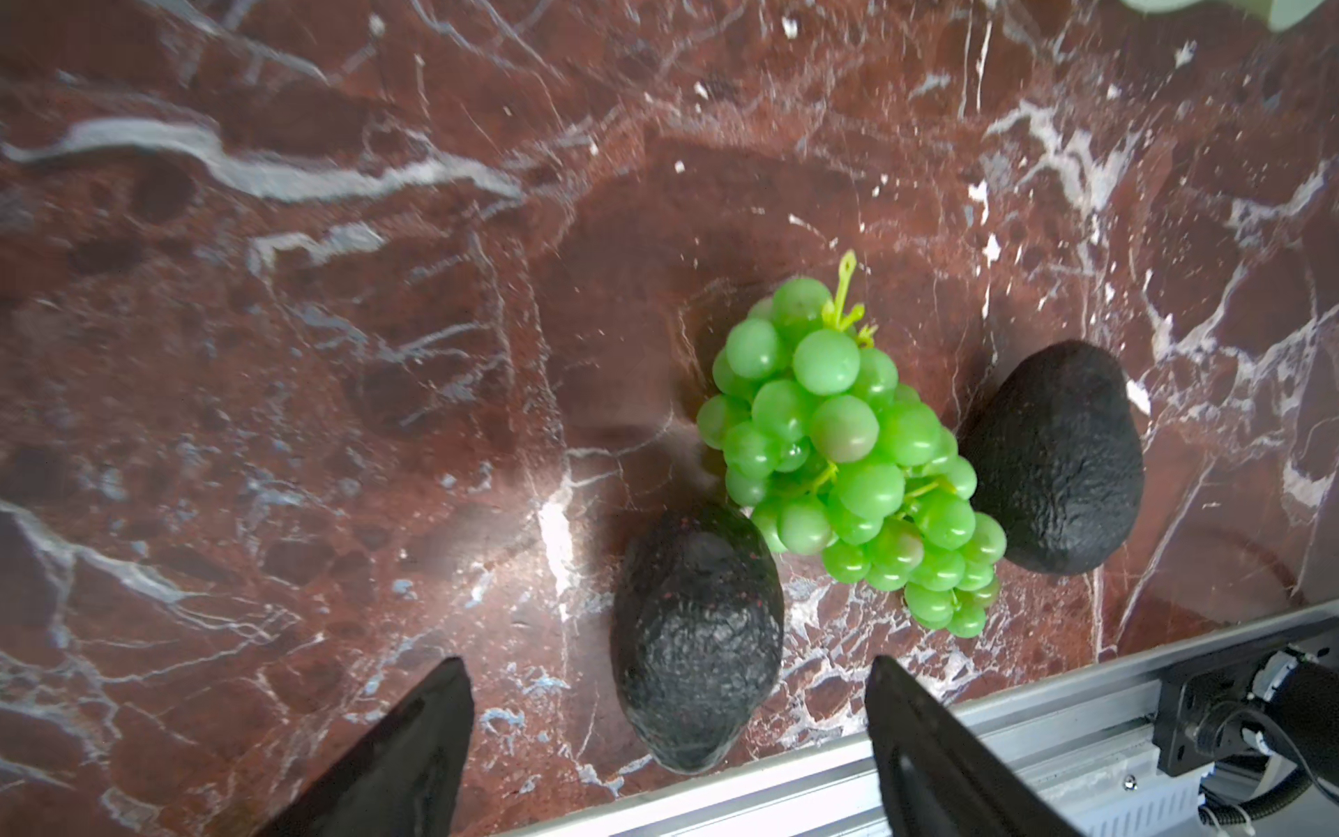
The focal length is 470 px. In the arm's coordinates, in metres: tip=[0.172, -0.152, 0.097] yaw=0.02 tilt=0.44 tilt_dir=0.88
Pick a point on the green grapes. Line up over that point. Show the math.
Green grapes: at (849, 450)
Spot straight below the gripper: (592, 525)
Offset right in the picture ≈ 0.061 m
Offset up in the picture ≈ 0.037 m
Picture right, in the arm's axes = (cos(yaw), sin(yaw)) = (cos(0.02), sin(0.02)) = (1.000, 0.020)
Picture up, in the arm's axes = (-sin(yaw), cos(yaw)) = (-0.020, 1.000)
Move = offset right × picture right + offset up × picture up = 0.061 × (1.000, 0.020) + 0.037 × (-0.020, 1.000) = (0.060, 0.038) m
Target = tip + move = (0.172, -0.152) + (0.060, 0.038) = (0.232, -0.114) m
Length of the move = √(0.060² + 0.038²) = 0.071 m
Already lined up (within 0.02 m)? 0.071 ≥ 0.02, so no
